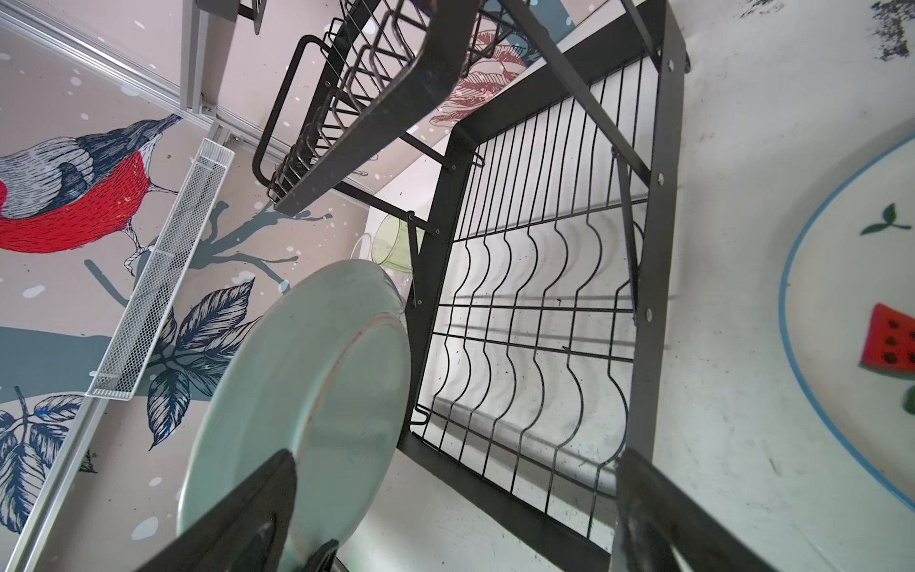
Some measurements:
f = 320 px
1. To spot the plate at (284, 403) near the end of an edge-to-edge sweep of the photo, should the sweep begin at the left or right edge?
Right
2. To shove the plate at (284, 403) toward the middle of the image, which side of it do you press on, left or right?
Left
